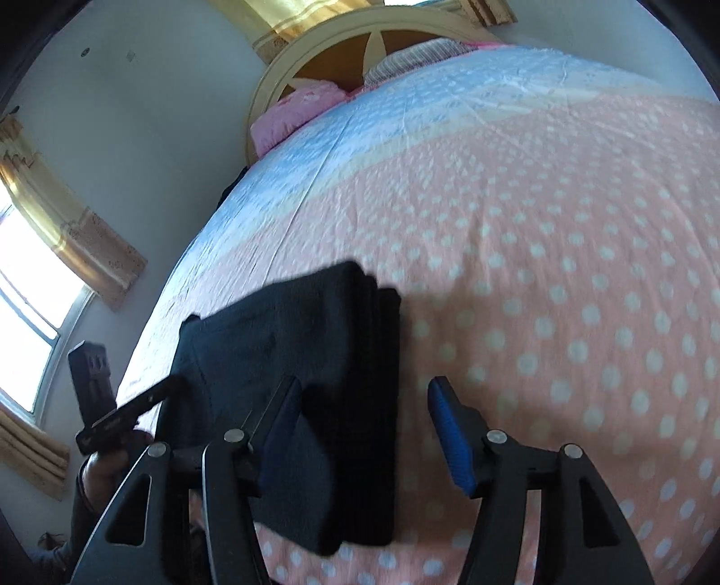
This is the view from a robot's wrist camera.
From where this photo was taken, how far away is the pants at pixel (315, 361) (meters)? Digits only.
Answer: 0.134
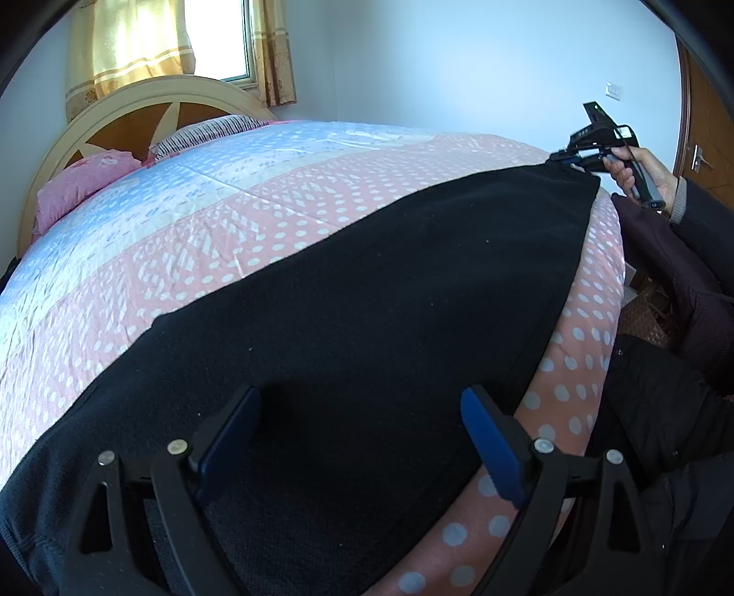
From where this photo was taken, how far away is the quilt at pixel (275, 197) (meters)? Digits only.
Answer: 0.302
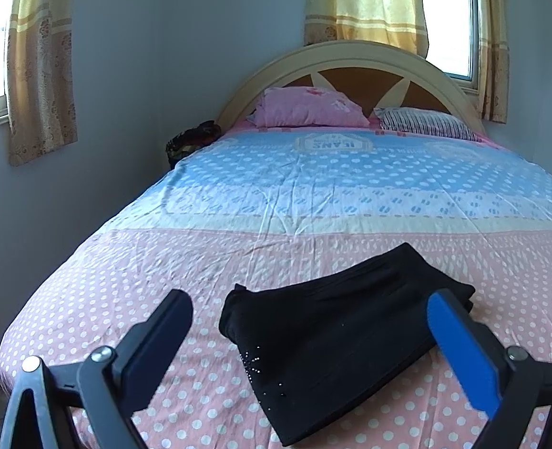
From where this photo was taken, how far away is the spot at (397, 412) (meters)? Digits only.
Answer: 0.210
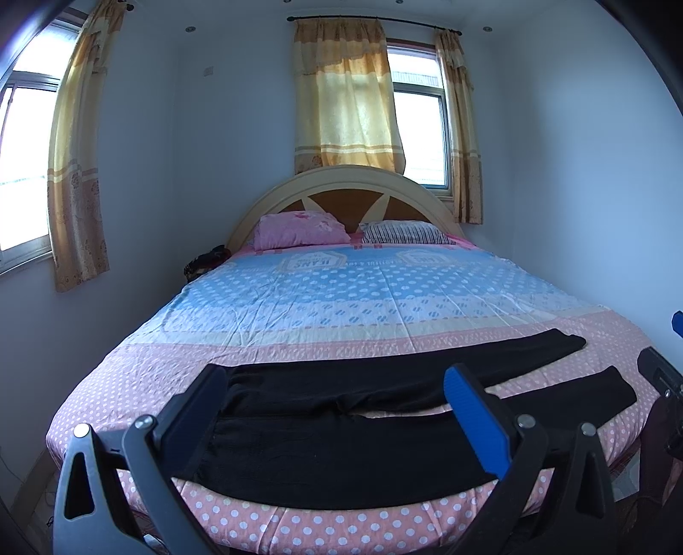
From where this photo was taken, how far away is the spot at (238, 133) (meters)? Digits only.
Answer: 1.722
